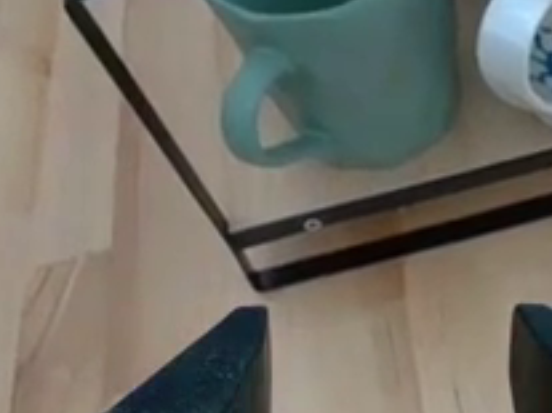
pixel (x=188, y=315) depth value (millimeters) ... 395
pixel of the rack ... (x=276, y=249)
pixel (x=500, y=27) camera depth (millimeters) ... 251
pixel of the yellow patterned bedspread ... Can't see any yellow patterned bedspread.
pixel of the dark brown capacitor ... Can't see any dark brown capacitor.
